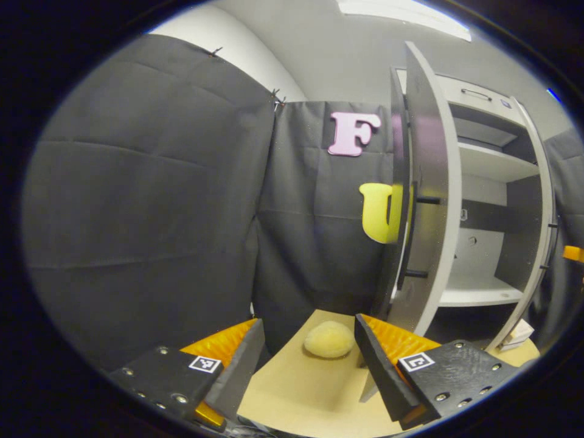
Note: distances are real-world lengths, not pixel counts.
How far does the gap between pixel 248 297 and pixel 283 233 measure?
0.47 metres

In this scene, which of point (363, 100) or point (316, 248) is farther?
point (363, 100)

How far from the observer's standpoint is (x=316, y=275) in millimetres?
1034

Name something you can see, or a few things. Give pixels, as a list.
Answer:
- tan table (304,389)
- white cabinet (480,292)
- small white box (517,333)

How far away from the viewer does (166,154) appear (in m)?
0.64

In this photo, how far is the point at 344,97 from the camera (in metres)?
2.49

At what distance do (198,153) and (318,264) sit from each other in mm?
892

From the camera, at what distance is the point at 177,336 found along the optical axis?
2.103 ft

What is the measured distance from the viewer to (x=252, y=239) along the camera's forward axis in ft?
3.52

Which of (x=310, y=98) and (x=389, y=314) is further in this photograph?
(x=310, y=98)

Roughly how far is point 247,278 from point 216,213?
45.5 cm

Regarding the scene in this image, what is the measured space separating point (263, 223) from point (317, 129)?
2.461 feet

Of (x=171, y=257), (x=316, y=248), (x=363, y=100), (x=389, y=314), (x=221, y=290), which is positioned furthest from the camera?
(x=363, y=100)

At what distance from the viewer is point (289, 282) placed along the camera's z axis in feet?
3.53

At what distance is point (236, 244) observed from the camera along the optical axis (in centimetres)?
97.3

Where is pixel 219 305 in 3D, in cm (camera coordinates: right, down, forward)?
(-38.2, 50.3, 86.4)

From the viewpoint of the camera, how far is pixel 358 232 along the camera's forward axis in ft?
3.23

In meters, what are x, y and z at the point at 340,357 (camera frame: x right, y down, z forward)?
(0.186, 0.629, 0.573)
